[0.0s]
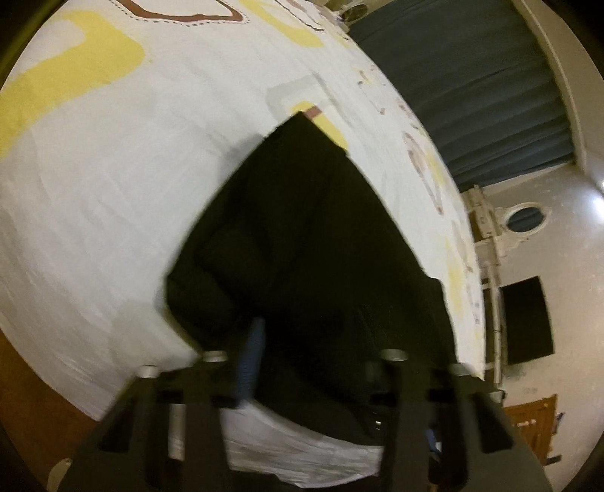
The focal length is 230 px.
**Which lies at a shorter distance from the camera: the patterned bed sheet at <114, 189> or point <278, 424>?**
The patterned bed sheet at <114, 189>

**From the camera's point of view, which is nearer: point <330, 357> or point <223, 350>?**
Point <223, 350>

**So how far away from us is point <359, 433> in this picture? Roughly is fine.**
Roughly 14 cm

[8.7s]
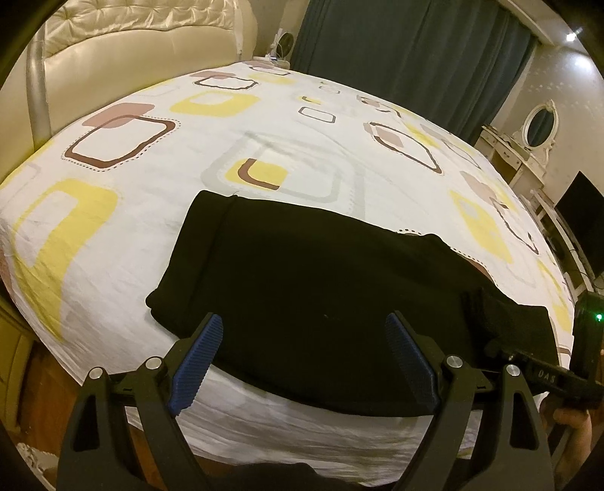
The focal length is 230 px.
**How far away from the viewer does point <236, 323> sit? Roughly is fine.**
Roughly 17 cm

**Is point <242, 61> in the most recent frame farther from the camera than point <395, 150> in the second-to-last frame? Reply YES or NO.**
YES

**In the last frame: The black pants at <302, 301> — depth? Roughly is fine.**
Roughly 19 cm

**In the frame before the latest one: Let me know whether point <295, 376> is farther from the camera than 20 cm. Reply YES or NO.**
NO

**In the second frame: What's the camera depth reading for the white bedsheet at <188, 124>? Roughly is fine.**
Roughly 40 cm

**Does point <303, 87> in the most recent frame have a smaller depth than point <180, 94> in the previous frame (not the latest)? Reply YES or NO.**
NO

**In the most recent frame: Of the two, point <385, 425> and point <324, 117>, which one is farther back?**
Point <324, 117>

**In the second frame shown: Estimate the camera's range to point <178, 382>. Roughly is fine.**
Roughly 6 cm

